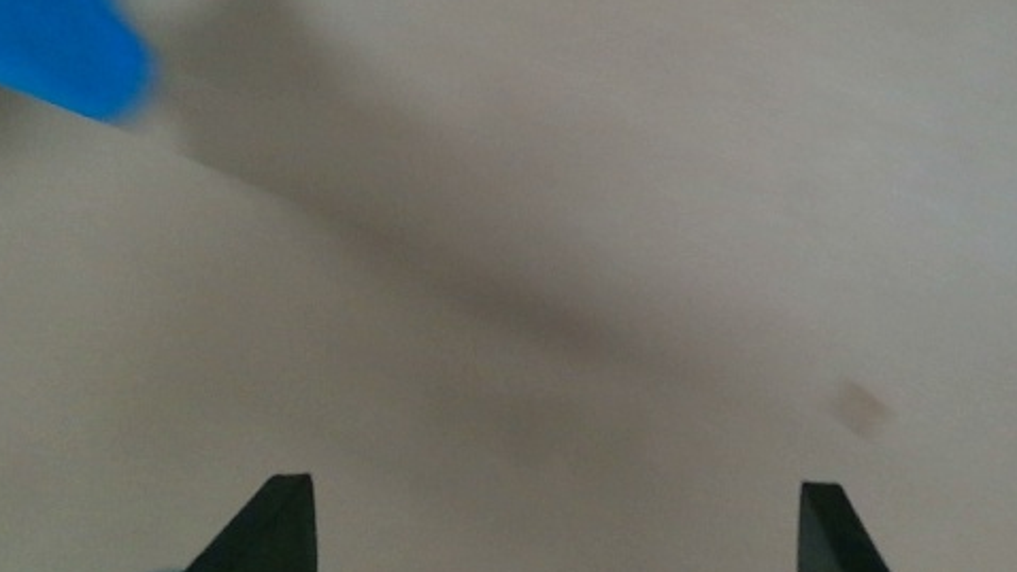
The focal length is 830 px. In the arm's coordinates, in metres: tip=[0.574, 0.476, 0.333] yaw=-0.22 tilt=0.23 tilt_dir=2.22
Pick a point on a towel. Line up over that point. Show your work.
Towel: at (28, 22)
Where the gripper would land: (693, 309)
Gap right in the picture ≈ -0.304 m
Gap up in the picture ≈ 0.153 m
Picture right, in the arm's axes = (cos(yaw), sin(yaw)) = (cos(-0.22), sin(-0.22)) = (0.976, -0.218)
Picture up, in the arm's axes = (-sin(yaw), cos(yaw)) = (0.218, 0.976)
Move = gap right × picture right + gap up × picture up = -0.304 × (0.976, -0.218) + 0.153 × (0.218, 0.976) = (-0.263, 0.216) m
Goal = tip + move = (0.574, 0.476) + (-0.263, 0.216) = (0.311, 0.692) m
Distance to move = √((-0.263)² + 0.216²) = 0.340 m
Lined up already (within 0.02 m)? 0.340 ≥ 0.02, so no
